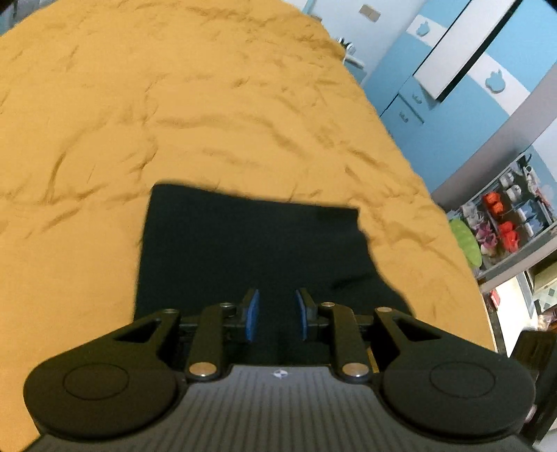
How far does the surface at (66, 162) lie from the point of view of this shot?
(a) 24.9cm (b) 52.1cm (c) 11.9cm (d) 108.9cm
a
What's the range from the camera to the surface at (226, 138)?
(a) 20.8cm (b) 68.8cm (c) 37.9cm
c
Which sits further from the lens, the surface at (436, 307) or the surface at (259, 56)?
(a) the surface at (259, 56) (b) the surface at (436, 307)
a
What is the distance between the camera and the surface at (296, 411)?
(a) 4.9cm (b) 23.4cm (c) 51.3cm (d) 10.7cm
a
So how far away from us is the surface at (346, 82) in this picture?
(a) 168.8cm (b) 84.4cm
b
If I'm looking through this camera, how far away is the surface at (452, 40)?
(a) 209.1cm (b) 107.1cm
b
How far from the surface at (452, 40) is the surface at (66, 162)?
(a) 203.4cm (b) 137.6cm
a
